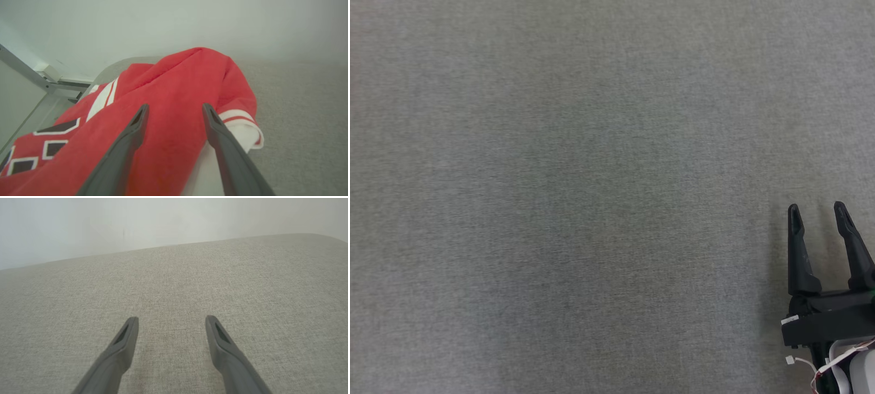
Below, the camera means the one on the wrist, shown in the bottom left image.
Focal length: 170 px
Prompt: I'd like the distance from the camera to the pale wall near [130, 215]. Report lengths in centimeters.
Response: I'd estimate 46.2 centimetres.

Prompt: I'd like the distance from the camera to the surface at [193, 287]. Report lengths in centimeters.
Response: I'd estimate 19.6 centimetres.

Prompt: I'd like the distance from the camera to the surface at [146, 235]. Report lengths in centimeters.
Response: I'd estimate 49.4 centimetres.

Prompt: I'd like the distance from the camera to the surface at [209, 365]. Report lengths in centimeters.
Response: I'd estimate 12.0 centimetres.

